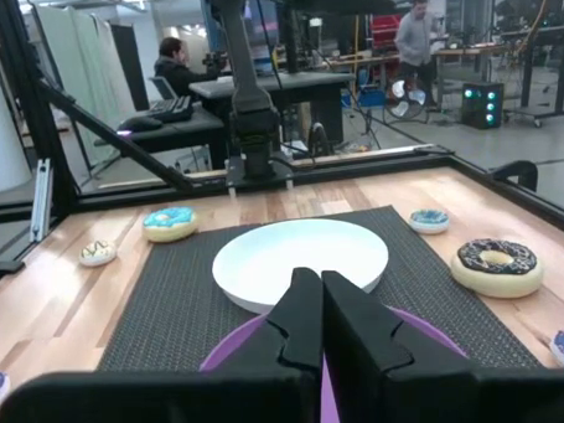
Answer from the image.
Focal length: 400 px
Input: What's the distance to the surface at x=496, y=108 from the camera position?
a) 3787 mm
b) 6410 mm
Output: a
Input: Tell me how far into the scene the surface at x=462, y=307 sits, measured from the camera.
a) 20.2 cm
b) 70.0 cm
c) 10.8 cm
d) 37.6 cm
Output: d
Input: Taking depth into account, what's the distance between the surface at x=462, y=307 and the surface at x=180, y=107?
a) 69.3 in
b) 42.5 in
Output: b
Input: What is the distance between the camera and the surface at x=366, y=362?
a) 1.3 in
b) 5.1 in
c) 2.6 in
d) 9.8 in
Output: c
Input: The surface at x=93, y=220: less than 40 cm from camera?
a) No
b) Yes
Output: a
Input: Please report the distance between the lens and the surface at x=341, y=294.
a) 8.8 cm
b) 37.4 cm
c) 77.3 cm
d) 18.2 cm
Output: a
